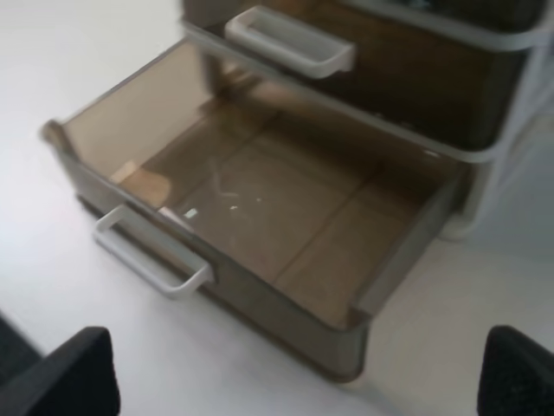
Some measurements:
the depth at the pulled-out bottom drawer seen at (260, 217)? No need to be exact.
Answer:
The pulled-out bottom drawer seen at (260, 217) sits about 0.47 m away.
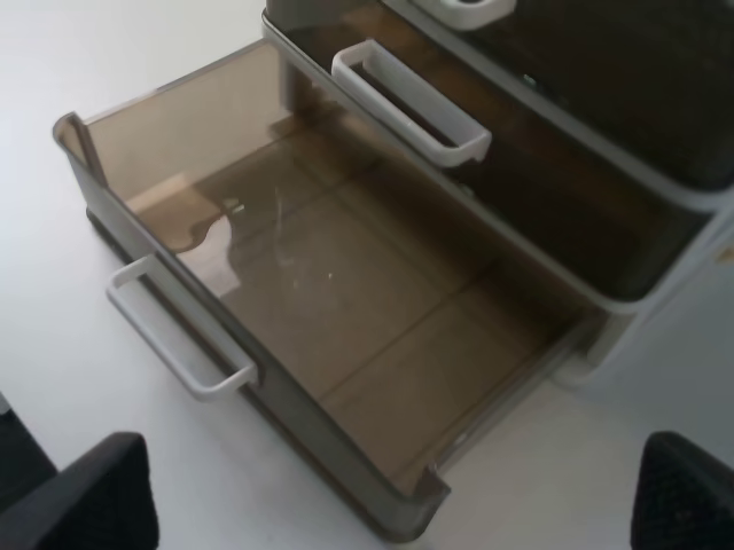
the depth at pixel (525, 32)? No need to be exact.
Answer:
Pixel (525, 32) sits about 0.34 m away.
